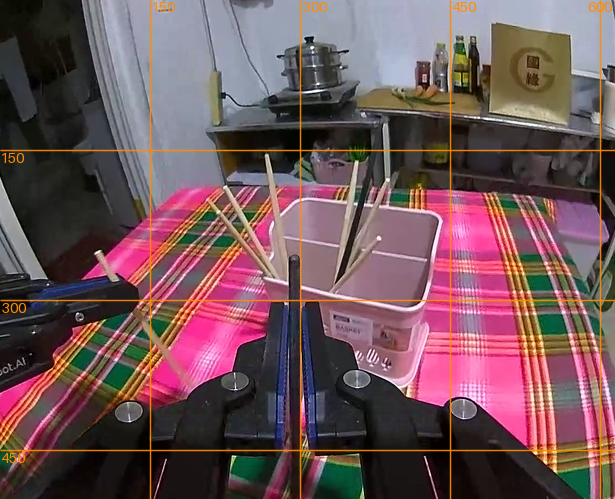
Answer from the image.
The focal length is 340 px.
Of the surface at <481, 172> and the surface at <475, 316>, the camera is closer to the surface at <475, 316>.
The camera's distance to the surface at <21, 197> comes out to 2157 mm.
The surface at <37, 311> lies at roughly 115 mm from the camera.
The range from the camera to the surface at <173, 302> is 437 mm.
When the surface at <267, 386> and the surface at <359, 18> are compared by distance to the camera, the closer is the surface at <267, 386>.
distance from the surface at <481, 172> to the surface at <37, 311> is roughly 1541 mm
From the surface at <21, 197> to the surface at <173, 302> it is 2887 mm.
